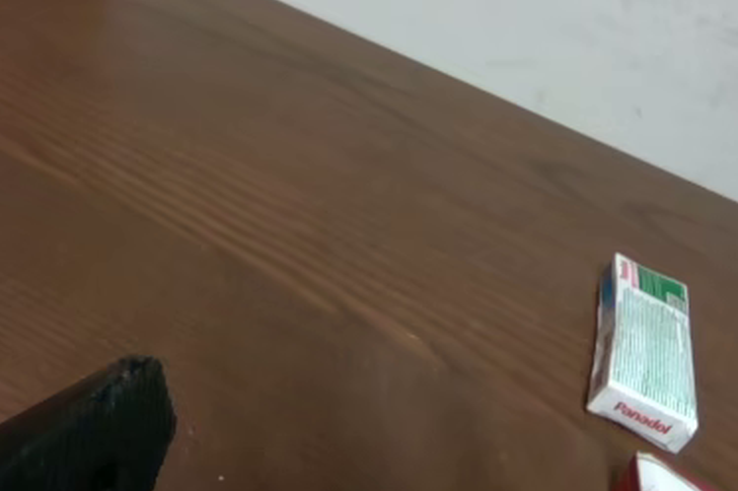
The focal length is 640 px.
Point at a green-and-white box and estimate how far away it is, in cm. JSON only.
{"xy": [644, 367], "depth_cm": 32.7}
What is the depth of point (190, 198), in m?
0.37
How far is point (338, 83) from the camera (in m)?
0.55
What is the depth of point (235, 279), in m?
0.33
